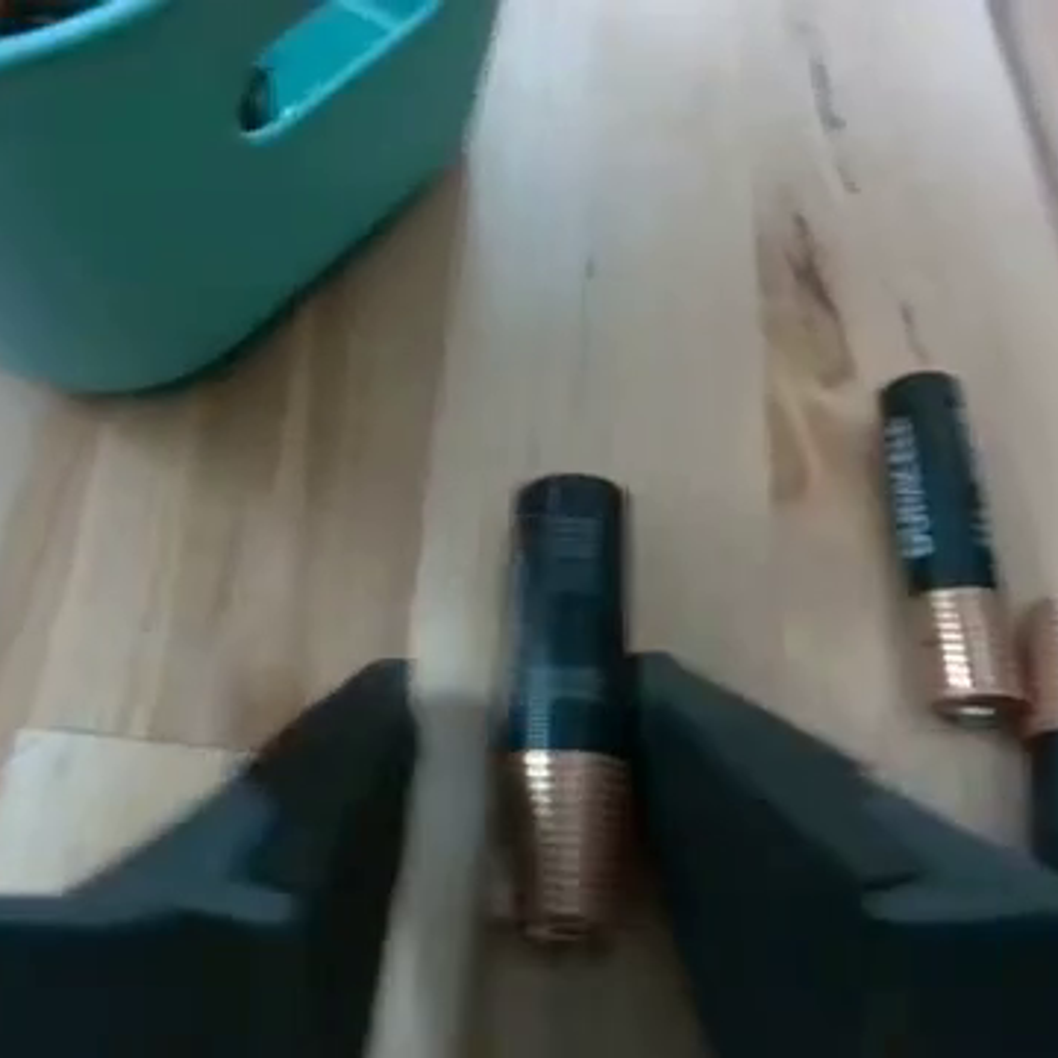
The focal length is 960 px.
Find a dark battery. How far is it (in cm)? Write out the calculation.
Pixel: (571, 700)
Opposite edges: (509, 709), (633, 709)
Apparent span = 633 - 509 = 124 px
Actual span: about 1.1 cm
Distance from the camera = focal length * actual span / apparent span = 960 * 1.1 / 124 = 8.5 cm
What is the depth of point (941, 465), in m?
0.092
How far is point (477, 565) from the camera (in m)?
0.089
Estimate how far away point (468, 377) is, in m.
0.097
